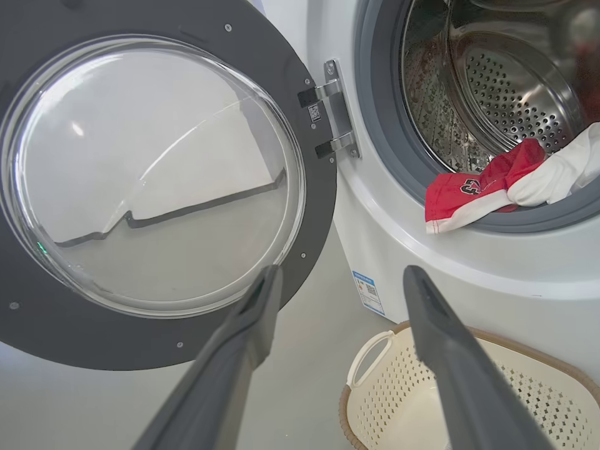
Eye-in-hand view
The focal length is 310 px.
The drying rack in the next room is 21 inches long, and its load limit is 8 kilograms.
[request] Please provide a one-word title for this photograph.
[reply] Laundry
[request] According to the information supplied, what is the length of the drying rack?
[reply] 21 inches
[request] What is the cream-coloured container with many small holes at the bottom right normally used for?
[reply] Holding or carrying clothes
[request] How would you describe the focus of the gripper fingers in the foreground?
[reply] The gripper fingers appear blurred and out of focus.
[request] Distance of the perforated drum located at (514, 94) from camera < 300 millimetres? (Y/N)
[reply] N
